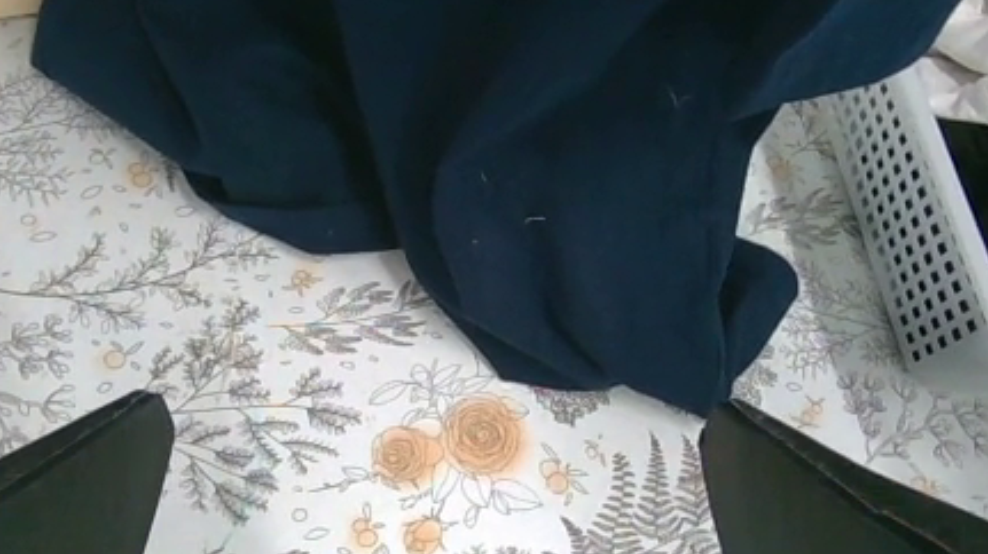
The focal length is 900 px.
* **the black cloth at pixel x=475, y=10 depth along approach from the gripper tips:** 9 inches.
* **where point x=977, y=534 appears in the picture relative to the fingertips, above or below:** Below.
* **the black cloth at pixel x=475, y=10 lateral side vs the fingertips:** Right.
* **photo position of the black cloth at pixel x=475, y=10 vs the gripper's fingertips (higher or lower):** Higher.
